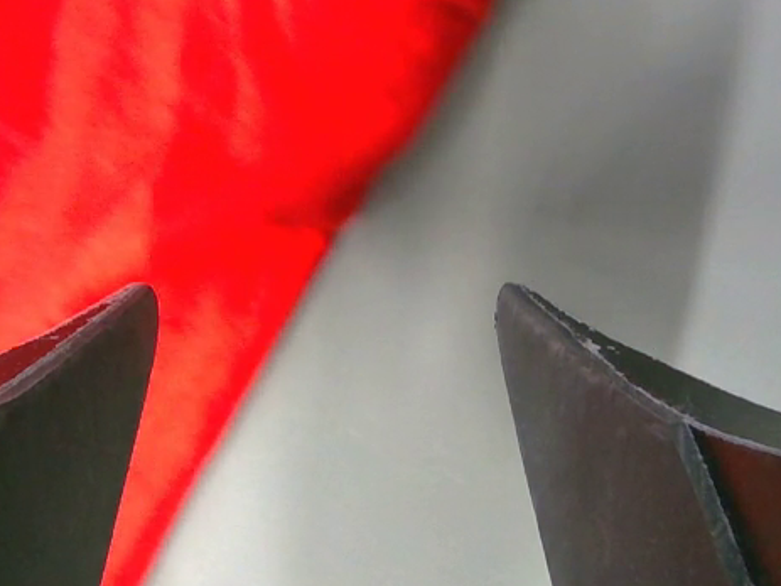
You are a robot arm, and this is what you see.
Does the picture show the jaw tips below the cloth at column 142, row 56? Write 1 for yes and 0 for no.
1.
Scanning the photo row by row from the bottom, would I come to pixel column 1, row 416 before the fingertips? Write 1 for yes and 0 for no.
1.
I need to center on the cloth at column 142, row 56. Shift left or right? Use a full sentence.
Compared with the jaws, the cloth at column 142, row 56 is off to the left.
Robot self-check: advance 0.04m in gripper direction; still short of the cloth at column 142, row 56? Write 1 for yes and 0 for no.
1
